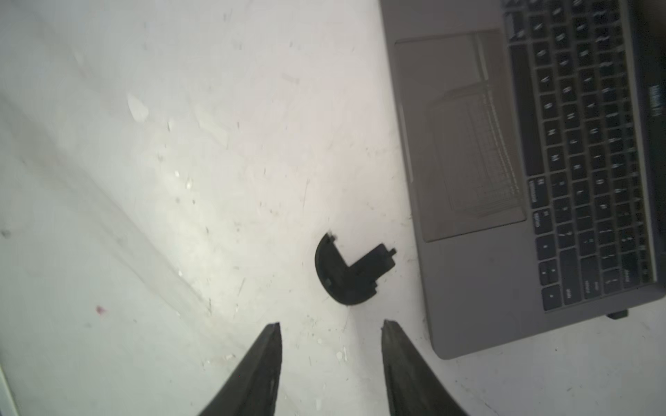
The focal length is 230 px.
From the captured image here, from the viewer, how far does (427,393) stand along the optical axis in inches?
2.39

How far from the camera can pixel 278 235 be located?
168 millimetres

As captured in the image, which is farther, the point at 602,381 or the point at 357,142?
the point at 602,381

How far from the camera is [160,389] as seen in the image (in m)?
0.161

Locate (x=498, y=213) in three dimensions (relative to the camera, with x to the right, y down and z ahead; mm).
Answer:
(130, 7, 179)

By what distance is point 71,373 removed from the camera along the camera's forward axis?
0.509ft

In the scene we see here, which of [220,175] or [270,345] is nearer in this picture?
[270,345]

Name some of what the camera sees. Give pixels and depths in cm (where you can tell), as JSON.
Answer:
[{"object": "receiver", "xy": [616, 314]}, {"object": "black half-round cover", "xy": [346, 277], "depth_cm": 17.4}]

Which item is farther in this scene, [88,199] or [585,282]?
[585,282]

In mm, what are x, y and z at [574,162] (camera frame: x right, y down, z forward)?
(195, -30, 184)

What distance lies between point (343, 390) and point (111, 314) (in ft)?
0.559

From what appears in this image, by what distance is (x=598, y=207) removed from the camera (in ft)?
0.615

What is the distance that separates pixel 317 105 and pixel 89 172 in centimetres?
15.8

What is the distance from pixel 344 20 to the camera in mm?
172

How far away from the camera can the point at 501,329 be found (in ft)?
0.594

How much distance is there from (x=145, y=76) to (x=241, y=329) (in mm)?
176

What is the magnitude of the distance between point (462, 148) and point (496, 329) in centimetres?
13.3

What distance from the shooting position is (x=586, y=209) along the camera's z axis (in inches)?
7.34
